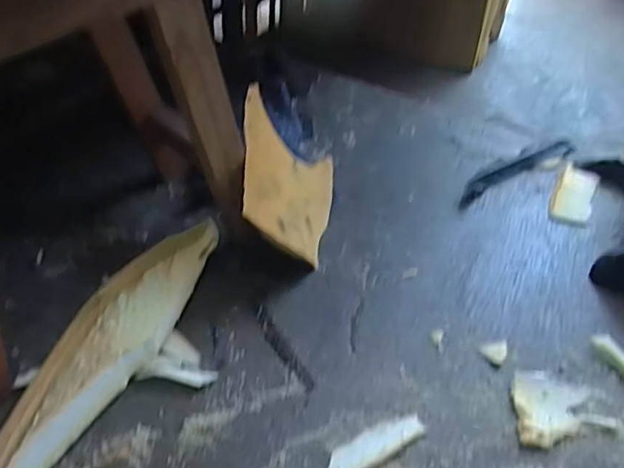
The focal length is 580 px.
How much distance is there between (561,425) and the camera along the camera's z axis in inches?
25.70

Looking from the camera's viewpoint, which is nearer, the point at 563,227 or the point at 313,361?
the point at 313,361

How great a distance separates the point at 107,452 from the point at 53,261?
313 millimetres

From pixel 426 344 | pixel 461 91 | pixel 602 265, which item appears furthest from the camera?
pixel 461 91

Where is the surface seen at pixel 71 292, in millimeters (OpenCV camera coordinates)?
(-333, 80, 790)

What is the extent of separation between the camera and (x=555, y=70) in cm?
146.9

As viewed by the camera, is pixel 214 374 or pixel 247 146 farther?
pixel 247 146

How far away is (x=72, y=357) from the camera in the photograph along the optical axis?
67.7 centimetres

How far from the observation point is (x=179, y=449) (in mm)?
632

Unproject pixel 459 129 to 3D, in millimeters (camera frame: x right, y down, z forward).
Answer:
(264, -187, 1063)

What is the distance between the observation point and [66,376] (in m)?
0.660

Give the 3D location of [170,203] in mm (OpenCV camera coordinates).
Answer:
(-228, -49, 931)

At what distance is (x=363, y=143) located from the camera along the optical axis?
104.0cm

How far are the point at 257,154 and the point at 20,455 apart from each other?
1.481 ft

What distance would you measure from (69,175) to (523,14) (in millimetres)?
1351

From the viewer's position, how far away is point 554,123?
4.272 ft

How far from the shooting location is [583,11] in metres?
1.709

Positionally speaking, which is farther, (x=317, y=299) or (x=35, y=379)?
(x=317, y=299)

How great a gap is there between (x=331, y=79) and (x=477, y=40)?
1.531 ft

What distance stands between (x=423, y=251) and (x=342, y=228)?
12.4 cm

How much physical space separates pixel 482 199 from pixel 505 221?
0.056 m

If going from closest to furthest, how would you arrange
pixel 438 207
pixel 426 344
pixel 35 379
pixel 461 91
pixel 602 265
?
pixel 35 379, pixel 426 344, pixel 602 265, pixel 438 207, pixel 461 91

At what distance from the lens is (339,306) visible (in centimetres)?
77.9
